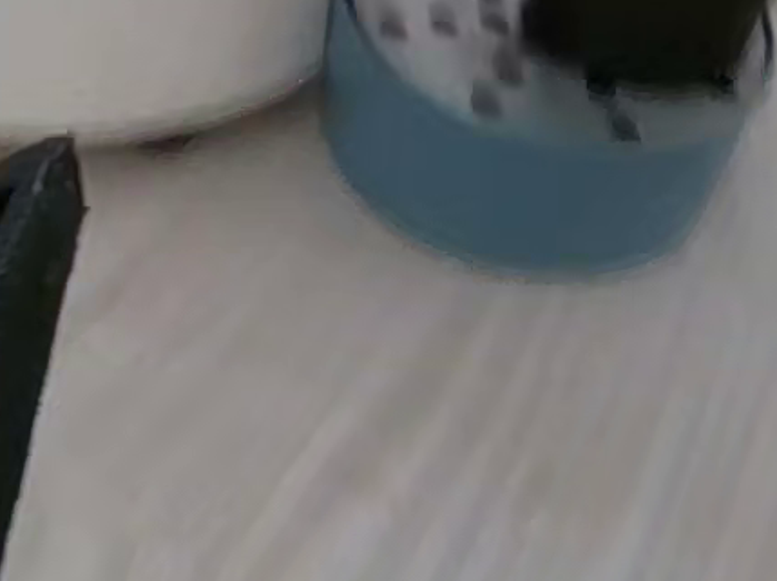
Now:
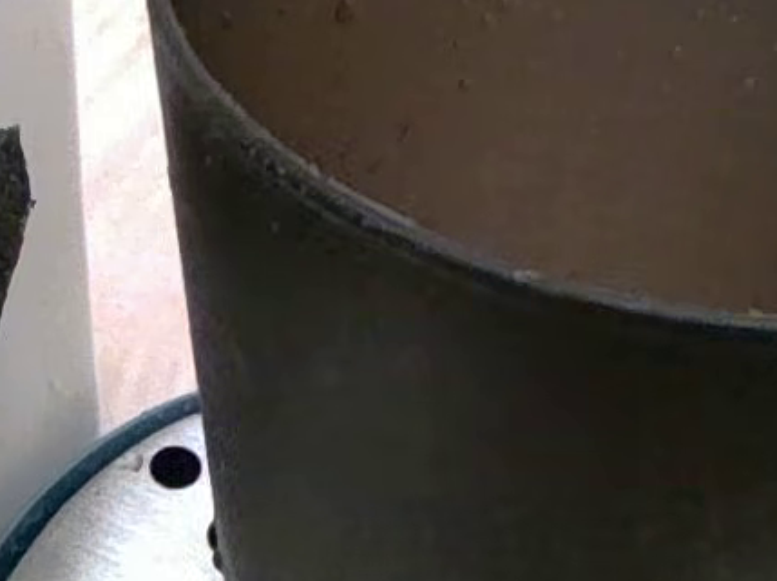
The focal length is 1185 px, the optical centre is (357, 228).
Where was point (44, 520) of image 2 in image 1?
out of view
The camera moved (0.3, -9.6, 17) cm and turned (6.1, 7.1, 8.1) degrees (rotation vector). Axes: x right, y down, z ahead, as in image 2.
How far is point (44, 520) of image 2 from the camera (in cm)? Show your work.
Same point in image 1: out of view, so can't triangulate
Depth by eye ≈ 18.3 cm
